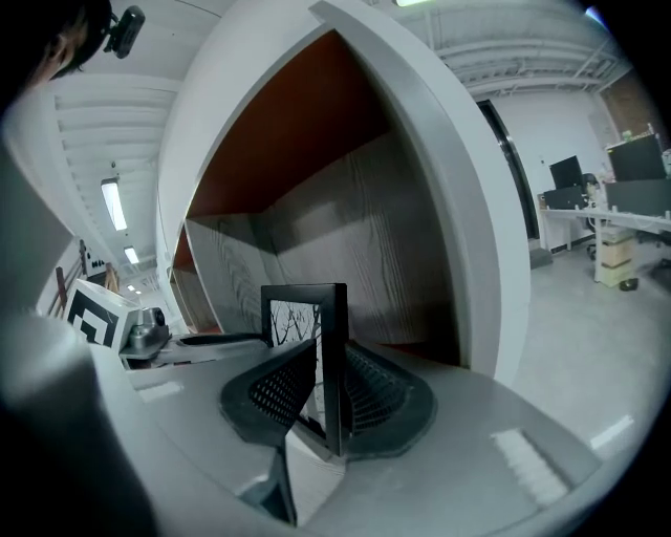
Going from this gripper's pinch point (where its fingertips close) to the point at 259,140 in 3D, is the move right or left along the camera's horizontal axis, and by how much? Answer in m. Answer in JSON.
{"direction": "left", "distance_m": 0.053}

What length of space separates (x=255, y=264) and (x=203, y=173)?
0.507 feet

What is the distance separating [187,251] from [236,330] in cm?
24.3

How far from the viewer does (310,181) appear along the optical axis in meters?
0.20

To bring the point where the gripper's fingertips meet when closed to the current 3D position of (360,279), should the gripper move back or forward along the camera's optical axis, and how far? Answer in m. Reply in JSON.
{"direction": "forward", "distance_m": 0.100}

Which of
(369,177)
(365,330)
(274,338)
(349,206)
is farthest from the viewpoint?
(365,330)

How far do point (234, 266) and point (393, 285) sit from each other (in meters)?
0.22

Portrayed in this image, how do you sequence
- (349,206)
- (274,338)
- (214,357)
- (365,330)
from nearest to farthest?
(214,357)
(274,338)
(349,206)
(365,330)

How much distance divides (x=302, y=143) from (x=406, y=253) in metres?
0.16

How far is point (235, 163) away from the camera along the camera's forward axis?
11.6 cm

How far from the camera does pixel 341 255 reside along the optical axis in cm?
21.0

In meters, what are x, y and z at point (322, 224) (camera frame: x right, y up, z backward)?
(-0.016, 0.054, -0.212)

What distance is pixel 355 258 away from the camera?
0.20 metres

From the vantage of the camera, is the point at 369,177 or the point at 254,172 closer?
the point at 254,172

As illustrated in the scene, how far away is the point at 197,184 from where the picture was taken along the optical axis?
0.12m

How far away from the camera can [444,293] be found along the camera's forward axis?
0.16m

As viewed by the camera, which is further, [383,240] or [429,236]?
[383,240]

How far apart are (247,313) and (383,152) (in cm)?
27.0

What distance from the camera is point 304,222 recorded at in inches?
8.85

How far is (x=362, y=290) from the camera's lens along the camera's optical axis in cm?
20.9

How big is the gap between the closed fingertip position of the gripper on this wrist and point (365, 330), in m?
0.14

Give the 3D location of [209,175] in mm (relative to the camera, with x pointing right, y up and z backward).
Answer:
(-116, 83, -114)

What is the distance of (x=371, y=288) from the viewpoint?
0.20m

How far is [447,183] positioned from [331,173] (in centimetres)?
17.3

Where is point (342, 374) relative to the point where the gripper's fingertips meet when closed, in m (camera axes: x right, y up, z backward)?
(0.013, -0.030, 0.002)

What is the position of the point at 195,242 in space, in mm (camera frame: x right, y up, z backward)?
(-180, 28, -166)

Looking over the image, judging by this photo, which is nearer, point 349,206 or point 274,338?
point 274,338
